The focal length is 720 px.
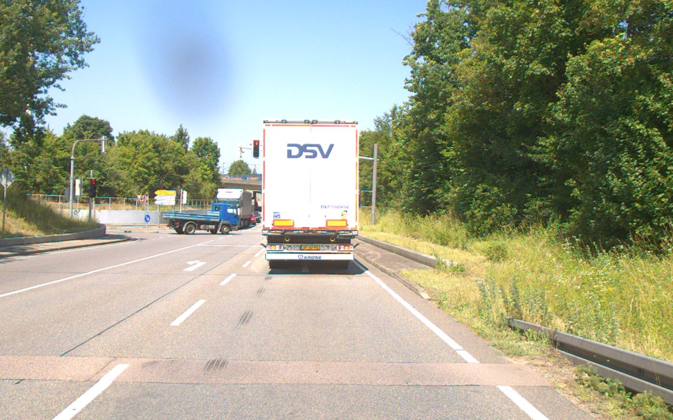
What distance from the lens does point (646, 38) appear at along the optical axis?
15015 mm

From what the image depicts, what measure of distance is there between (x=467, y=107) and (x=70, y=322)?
18.6 meters

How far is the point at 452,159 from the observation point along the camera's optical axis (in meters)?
35.7

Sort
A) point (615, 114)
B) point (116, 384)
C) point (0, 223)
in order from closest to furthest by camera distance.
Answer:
1. point (116, 384)
2. point (615, 114)
3. point (0, 223)

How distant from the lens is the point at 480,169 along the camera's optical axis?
2874 cm

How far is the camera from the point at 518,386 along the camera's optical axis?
6.53 m

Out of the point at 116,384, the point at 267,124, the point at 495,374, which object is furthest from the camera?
the point at 267,124

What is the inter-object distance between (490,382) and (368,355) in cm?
148

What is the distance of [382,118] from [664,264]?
5422 cm

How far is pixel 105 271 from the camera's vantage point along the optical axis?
1882cm

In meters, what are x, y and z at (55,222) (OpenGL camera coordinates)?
(-15.42, -0.64, -39.10)

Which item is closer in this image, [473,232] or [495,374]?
[495,374]

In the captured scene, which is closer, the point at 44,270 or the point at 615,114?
the point at 615,114

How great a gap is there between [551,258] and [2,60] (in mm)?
24650

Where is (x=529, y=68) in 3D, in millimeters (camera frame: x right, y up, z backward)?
(5478, 3837, -20518)

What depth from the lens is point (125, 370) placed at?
22.6 feet

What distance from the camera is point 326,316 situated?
36.1 feet

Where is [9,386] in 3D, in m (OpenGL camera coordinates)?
(-2.84, -1.46, -6.16)

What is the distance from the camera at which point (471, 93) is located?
2820 centimetres

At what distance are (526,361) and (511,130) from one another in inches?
631

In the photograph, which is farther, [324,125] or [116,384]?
[324,125]

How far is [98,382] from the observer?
6.41m

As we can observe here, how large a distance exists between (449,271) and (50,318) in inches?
430
